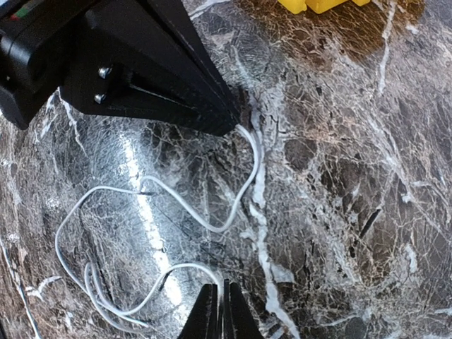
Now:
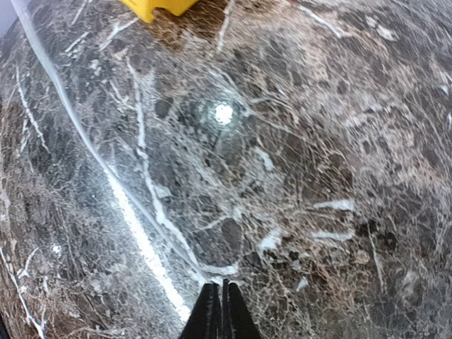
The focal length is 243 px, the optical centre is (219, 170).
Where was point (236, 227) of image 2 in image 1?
[361, 327]
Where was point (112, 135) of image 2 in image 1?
[205, 169]
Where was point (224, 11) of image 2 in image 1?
[383, 34]
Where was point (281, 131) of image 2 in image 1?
[433, 229]
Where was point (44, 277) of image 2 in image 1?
[67, 313]
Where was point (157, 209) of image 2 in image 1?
[270, 295]
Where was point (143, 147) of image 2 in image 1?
[261, 205]
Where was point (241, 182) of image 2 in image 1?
[382, 281]
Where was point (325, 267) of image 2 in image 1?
out of view
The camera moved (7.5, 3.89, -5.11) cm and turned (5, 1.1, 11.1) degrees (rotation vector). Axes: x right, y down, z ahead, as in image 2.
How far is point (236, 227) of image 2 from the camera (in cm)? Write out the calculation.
Match in image 1: (361, 327)
Lens distortion: too large to triangulate
Estimated depth ~ 13.6 cm
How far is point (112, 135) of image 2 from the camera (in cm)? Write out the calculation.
Match in image 1: (205, 169)
Lens distortion: too large to triangulate
Estimated depth ~ 17.6 cm
